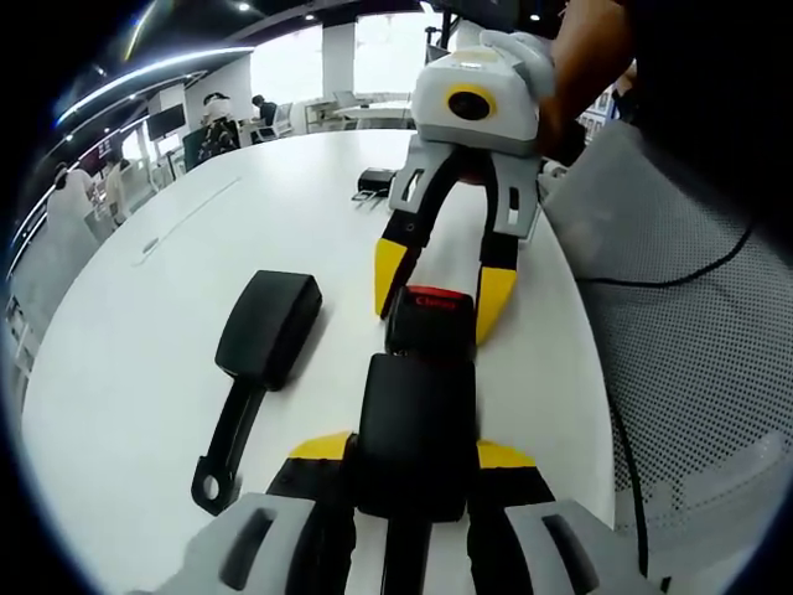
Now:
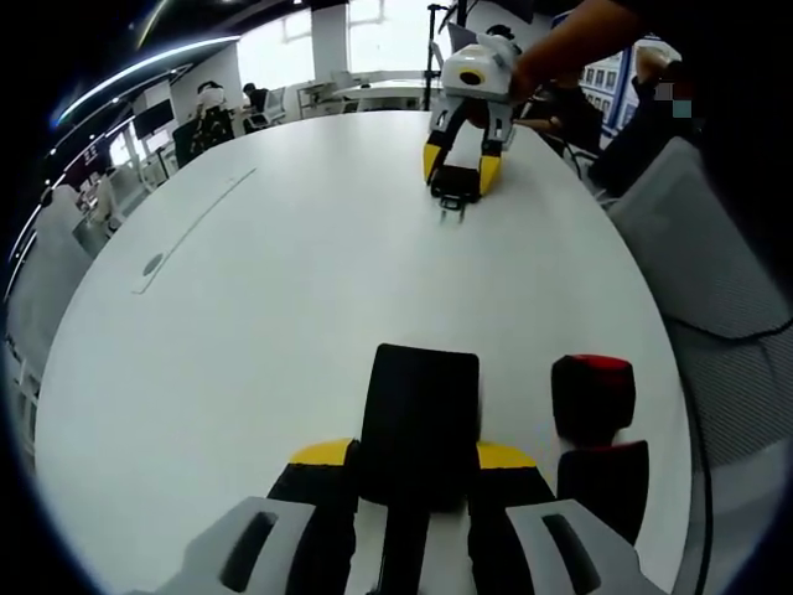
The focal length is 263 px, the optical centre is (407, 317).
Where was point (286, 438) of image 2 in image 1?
[206, 338]
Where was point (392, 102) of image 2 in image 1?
[391, 122]
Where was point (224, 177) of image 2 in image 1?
[221, 181]
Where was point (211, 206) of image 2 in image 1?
[206, 201]
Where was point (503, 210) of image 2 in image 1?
hidden
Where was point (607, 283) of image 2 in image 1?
hidden
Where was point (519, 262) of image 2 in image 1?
hidden
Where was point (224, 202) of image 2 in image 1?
[216, 199]
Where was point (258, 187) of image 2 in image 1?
[243, 188]
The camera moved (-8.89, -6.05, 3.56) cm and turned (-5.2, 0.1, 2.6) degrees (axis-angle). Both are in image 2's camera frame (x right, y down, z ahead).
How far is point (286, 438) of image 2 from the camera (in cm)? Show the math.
Match in image 1: (206, 338)
Lens distortion: too large to triangulate
Depth by eye ≈ 12.8 cm
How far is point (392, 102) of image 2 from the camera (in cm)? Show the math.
Match in image 1: (391, 122)
Lens distortion: too large to triangulate
Depth by eye ≈ 196.1 cm
